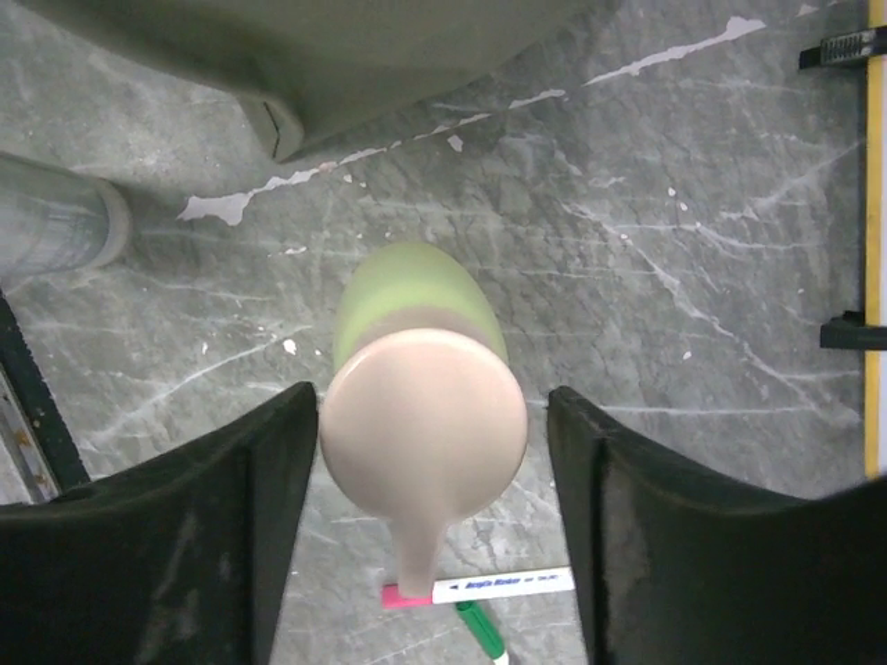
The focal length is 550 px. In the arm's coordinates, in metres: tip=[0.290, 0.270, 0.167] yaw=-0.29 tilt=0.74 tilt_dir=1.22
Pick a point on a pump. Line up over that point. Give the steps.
Pump: at (423, 431)
Spot straight below the gripper: (442, 390)
Error right in the picture ≈ -0.005 m
Error up in the picture ≈ -0.003 m
Picture right, in the arm's axes = (cos(yaw), sin(yaw)) = (cos(-0.29), sin(-0.29)) = (0.958, -0.286)
Picture up, in the arm's axes = (-sin(yaw), cos(yaw)) = (0.286, 0.958)
Move = error right · picture right + error up · picture up = -0.005 · (0.958, -0.286) + (-0.003) · (0.286, 0.958) = (-0.006, -0.001) m
Target = tip + move = (0.290, 0.270) + (-0.006, -0.001) = (0.284, 0.269) m
Length of the move = √((-0.006)² + (-0.001)²) = 0.006 m
Already lined up (within 0.02 m)? 0.006 < 0.02, so yes
